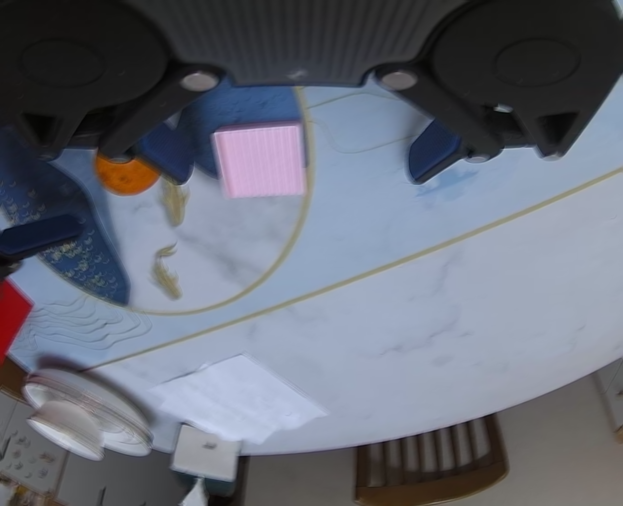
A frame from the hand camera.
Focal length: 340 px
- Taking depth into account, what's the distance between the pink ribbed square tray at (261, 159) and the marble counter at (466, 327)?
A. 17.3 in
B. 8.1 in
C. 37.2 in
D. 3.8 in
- B.
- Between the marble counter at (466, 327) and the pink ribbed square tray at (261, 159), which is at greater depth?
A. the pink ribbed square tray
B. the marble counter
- B.
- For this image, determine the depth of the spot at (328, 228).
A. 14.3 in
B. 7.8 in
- B.
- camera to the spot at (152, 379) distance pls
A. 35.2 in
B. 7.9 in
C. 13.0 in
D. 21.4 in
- C.
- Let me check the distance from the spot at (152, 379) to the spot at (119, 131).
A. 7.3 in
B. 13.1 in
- B.
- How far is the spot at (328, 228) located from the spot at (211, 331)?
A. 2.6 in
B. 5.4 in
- B.
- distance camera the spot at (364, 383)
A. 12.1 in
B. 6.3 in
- A.
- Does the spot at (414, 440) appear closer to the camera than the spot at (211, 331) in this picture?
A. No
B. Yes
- A.
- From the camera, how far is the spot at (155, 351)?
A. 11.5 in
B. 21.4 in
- A.
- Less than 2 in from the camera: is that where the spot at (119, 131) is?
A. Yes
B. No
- B.
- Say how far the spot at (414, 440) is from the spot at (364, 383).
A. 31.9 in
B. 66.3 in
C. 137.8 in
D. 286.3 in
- A.
